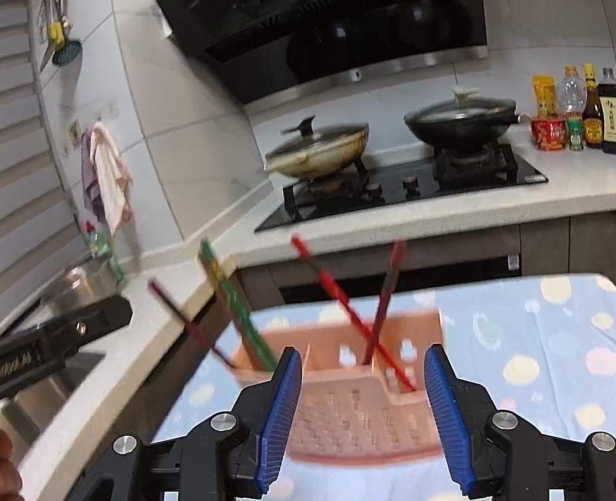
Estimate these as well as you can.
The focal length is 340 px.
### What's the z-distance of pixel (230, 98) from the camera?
1183 millimetres

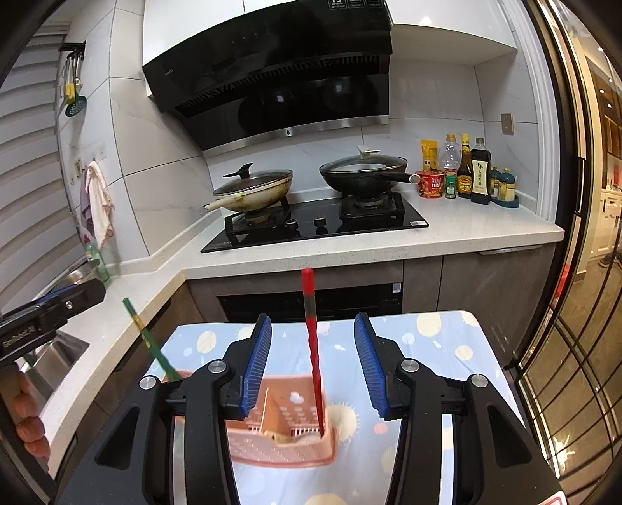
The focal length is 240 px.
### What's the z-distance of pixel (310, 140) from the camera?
1015 millimetres

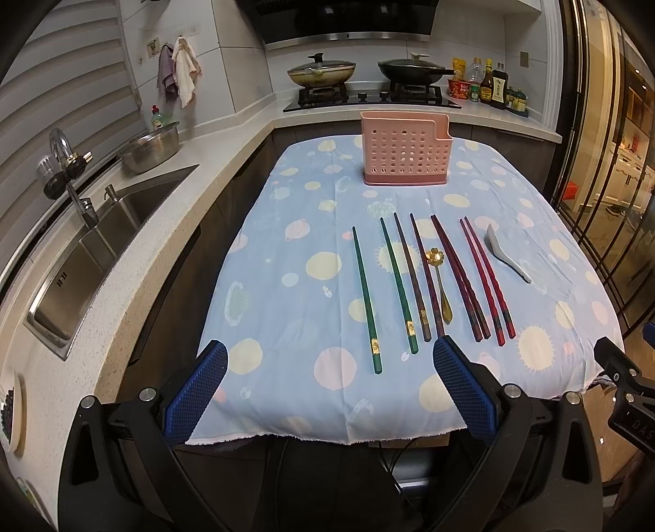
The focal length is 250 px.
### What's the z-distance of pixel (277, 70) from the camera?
1107 millimetres

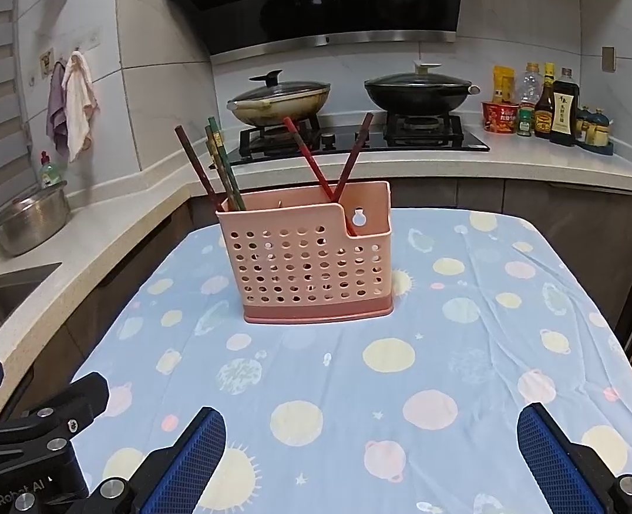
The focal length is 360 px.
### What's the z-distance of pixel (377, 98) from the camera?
1010 millimetres

